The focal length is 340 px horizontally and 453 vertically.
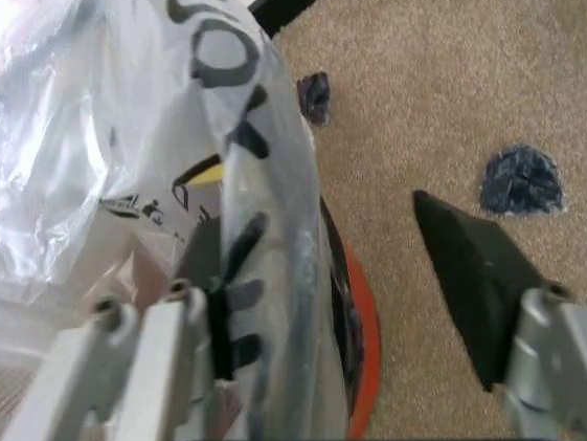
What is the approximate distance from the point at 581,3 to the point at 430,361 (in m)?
0.32

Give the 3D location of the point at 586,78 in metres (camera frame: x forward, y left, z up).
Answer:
(0.325, -0.294, 0.107)

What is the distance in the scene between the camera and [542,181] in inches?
12.56

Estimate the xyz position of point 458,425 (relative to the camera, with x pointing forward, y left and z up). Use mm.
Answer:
(302, -150, -139)

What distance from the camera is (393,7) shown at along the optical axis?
43.6cm

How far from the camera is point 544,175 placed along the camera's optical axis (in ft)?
1.05

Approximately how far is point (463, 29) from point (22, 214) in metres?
0.44

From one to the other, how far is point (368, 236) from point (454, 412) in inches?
6.04

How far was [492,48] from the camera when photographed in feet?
1.22

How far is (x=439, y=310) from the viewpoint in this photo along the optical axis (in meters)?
0.33

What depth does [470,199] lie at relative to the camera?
0.34 meters

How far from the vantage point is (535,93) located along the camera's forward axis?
341mm

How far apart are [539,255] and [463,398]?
0.12 metres

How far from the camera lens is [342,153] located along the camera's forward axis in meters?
0.42

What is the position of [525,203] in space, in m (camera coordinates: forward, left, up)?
(0.321, -0.227, 0.012)

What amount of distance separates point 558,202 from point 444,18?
0.21 m

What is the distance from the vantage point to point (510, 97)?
35.1 cm

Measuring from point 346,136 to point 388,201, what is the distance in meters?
0.08
